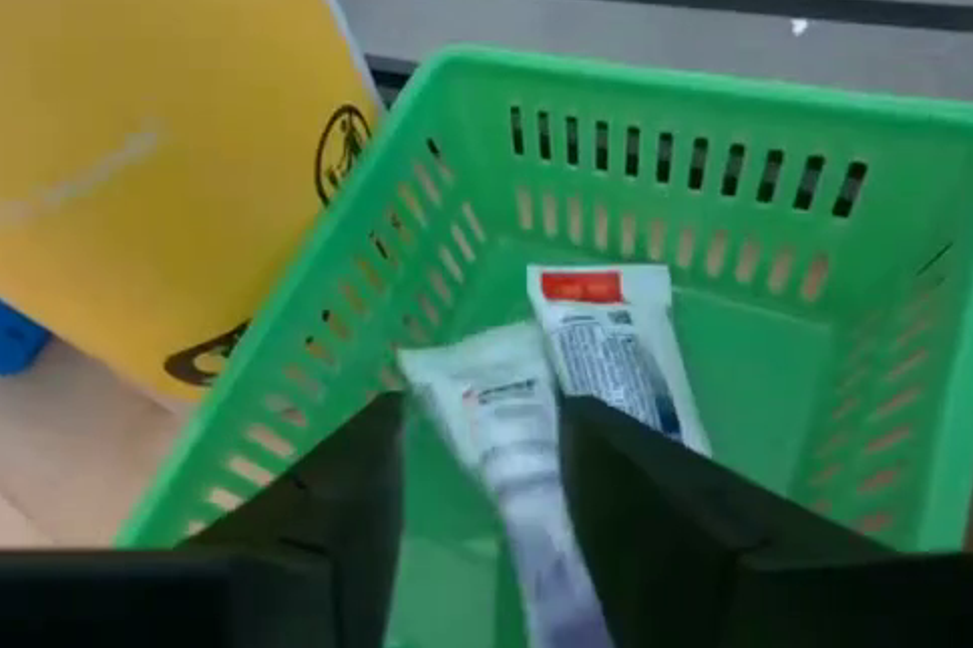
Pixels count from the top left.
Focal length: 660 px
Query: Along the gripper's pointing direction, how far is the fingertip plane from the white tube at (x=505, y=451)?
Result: 0.4 inches.
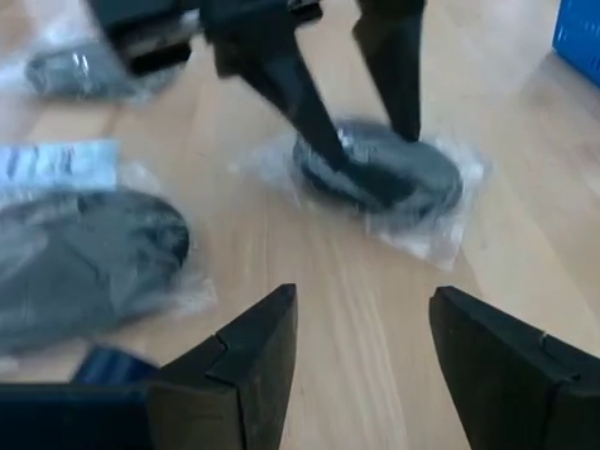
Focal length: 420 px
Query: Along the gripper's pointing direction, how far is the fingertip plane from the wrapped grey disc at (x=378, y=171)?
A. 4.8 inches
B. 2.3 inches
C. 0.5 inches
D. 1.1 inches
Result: A
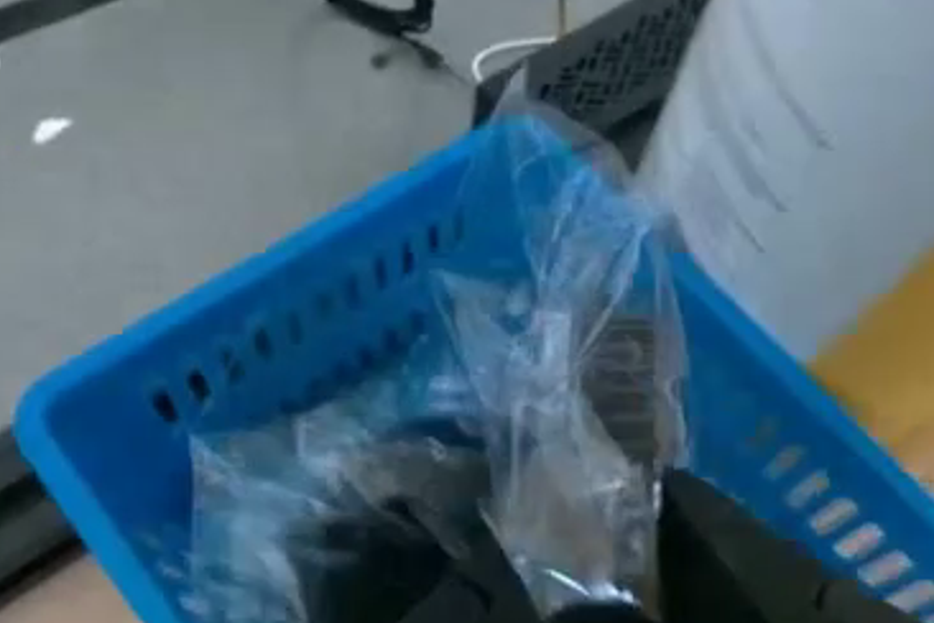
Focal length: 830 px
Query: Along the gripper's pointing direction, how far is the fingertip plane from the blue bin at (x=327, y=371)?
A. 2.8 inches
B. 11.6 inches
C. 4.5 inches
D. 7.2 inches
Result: A
